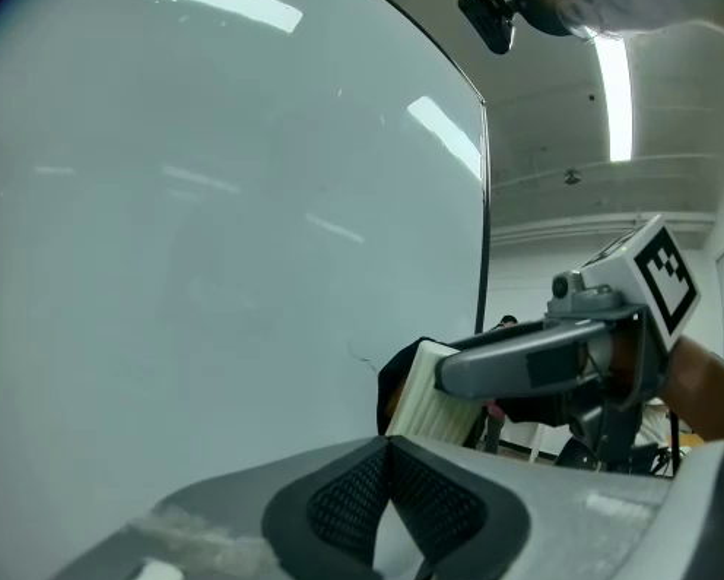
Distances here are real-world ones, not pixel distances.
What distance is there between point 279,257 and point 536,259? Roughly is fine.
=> 277 cm
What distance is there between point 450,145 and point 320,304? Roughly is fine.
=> 29 cm
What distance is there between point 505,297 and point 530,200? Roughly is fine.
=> 118 cm
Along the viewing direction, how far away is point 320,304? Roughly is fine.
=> 16 cm
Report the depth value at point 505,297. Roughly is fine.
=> 217 cm
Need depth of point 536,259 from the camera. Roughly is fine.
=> 205 cm
